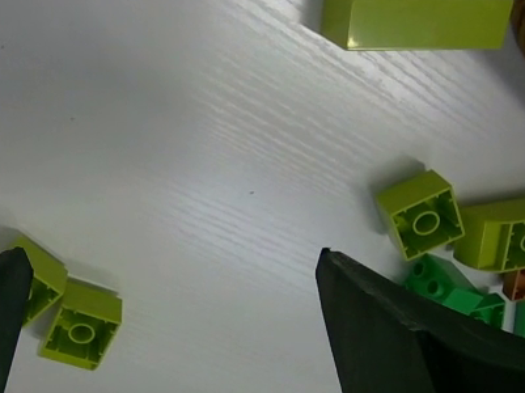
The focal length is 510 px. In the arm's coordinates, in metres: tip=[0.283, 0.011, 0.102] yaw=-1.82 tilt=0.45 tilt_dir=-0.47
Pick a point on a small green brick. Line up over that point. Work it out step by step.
Small green brick: pixel (520, 233)
Spot straight below the gripper: (156, 147)
Gap right in the image ≈ 0.180 m
Gap up in the image ≈ -0.048 m
Image right, in the arm's axes = (cos(yaw), sin(yaw)) = (cos(-1.82), sin(-1.82)) = (-0.247, -0.969)
Image up, in the arm's axes = (-sin(yaw), cos(yaw)) = (0.969, -0.247)
Move = gap right × image right + gap up × image up = 0.180 × (-0.247, -0.969) + (-0.048) × (0.969, -0.247) = (-0.091, -0.163) m
Target = tip + move = (0.283, 0.011) + (-0.091, -0.163) = (0.192, -0.152) m
Distance to move = √((-0.091)² + (-0.163)²) = 0.187 m
Already lined up (within 0.02 m)? 0.187 ≥ 0.02, so no
